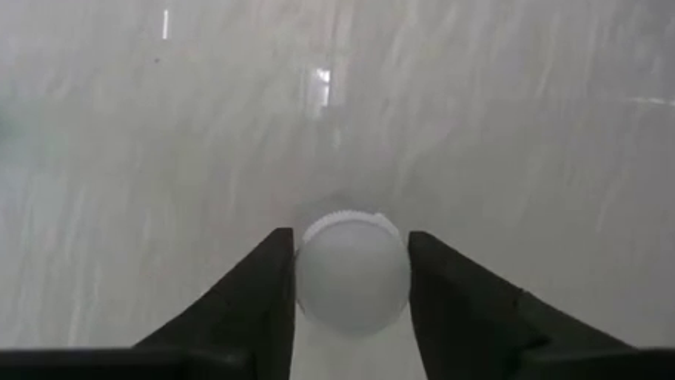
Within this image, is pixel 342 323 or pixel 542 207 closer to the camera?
pixel 342 323

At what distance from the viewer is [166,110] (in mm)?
159

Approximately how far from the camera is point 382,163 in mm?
172

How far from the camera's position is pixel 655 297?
0.191m

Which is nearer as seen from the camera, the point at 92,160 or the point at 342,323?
the point at 342,323

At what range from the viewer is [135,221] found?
15.9 centimetres

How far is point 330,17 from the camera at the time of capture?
16.8 cm

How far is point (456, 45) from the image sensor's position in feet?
0.576

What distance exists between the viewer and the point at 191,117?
0.161 m

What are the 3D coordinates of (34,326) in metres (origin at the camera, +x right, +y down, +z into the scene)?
(-0.101, 0.045, 0.155)

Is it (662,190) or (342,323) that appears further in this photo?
(662,190)

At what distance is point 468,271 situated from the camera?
8.5 cm

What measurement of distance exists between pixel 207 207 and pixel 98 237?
1.48 inches

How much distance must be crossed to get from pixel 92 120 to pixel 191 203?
0.043 metres

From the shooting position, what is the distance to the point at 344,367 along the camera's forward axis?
172 millimetres

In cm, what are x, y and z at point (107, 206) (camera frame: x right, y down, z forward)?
(-7.8, 0.5, 15.7)

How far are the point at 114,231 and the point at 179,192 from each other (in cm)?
2.5

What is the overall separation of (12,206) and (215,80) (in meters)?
0.079

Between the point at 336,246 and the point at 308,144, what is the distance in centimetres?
7.4

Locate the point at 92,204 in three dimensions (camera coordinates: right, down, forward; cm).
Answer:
(-8.3, 0.5, 15.7)
